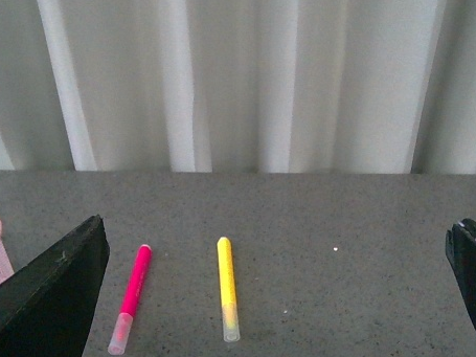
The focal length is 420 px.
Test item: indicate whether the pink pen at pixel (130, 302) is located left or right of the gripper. Should be left.
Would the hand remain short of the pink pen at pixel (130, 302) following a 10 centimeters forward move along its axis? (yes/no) Yes
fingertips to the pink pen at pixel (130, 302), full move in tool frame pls Shift 11.7 centimeters to the left, 28.8 centimeters down and 20.6 centimeters forward.
